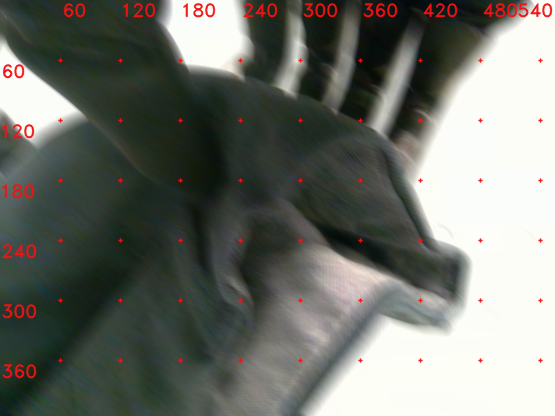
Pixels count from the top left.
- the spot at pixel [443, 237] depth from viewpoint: 595 mm
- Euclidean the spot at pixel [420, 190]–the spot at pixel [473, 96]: 203 mm
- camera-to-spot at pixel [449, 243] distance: 590 mm
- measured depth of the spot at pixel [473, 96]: 634 mm
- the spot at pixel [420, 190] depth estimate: 633 mm
